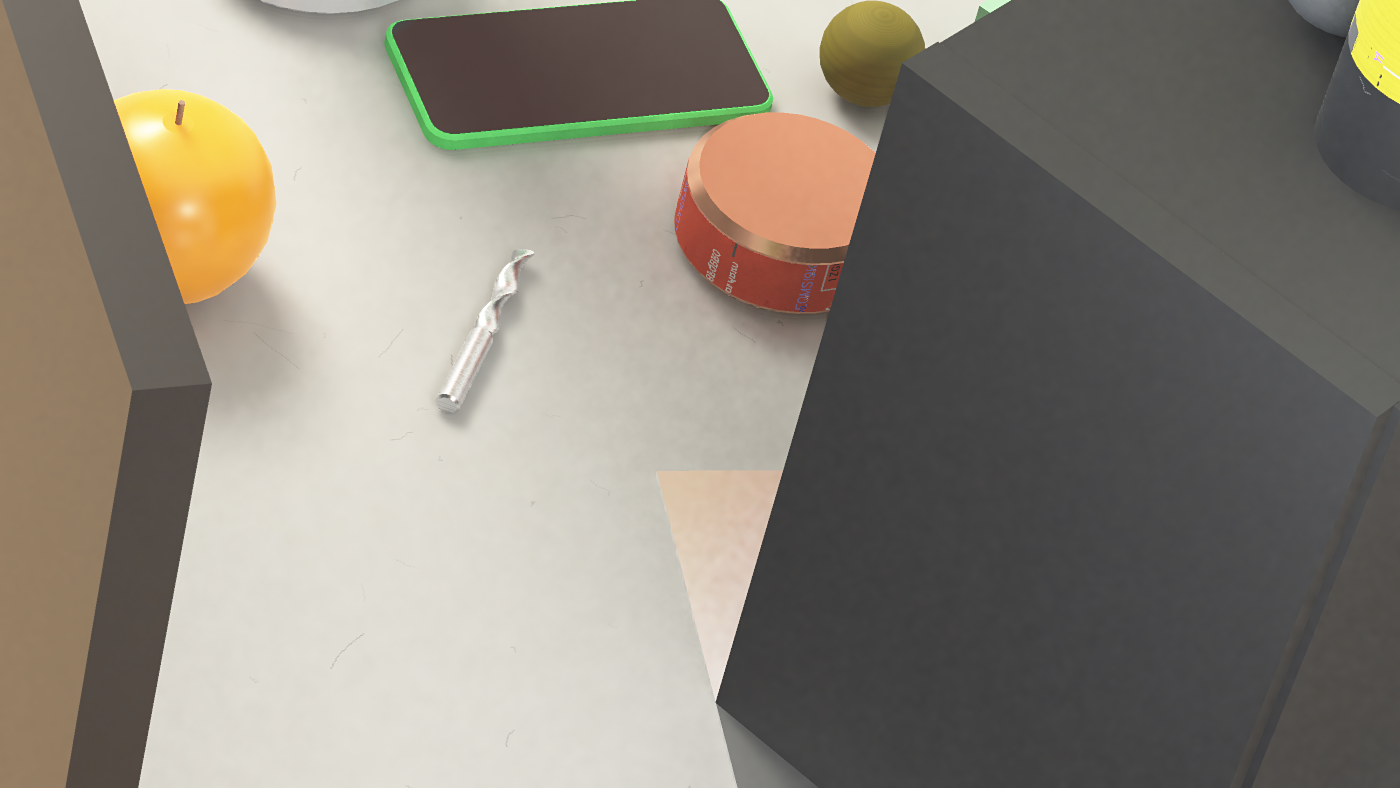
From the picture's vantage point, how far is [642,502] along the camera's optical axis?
6.459ft

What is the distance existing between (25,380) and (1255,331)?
1.395 feet

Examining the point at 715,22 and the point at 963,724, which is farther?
the point at 715,22

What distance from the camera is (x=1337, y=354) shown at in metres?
1.633

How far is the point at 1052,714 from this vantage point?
177.9cm

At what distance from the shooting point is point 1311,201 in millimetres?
1683

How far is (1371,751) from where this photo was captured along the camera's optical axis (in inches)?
71.84

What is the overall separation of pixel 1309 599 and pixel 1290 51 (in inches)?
7.30

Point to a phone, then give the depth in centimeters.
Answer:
[575,71], 212.1 centimeters

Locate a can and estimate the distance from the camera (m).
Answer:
(773, 208), 2.045 m

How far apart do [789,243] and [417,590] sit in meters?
0.221

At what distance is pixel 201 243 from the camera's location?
194.8 centimetres

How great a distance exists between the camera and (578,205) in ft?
6.817

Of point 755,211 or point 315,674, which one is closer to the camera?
point 315,674

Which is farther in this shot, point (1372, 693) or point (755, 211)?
point (755, 211)

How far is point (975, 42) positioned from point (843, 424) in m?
0.152

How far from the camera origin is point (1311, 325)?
1.640m

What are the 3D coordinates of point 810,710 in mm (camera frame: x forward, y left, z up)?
(1867, -39, -111)

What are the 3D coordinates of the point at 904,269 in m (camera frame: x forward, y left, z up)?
(1.733, -0.067, 0.041)
